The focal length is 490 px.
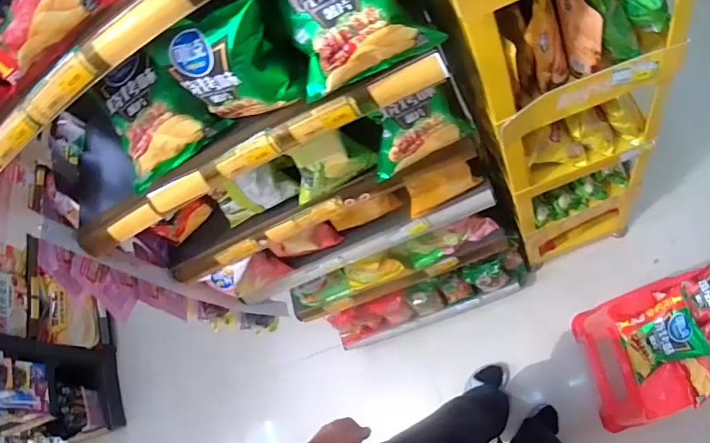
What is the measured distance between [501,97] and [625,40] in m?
0.22

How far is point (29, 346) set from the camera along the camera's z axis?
64.63 inches

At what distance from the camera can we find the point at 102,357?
77.07 inches

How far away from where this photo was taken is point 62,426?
1.64 m

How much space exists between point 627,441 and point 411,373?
78.9 cm

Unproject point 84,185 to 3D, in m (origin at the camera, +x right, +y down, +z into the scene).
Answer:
(-0.462, -0.066, 0.735)

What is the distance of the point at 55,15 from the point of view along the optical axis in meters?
0.36

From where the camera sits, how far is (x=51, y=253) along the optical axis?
622mm

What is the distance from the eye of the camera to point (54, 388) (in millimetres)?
1652

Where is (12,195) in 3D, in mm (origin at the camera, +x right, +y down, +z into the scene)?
(-488, -45, 565)

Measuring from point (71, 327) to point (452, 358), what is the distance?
1585mm

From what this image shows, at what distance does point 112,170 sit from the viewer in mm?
726

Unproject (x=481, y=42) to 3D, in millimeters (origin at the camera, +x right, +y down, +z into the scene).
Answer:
(144, -213, 530)

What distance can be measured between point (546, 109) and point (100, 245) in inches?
28.75

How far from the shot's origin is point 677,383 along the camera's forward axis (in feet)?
2.71

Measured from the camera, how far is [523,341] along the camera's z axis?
1.43 m
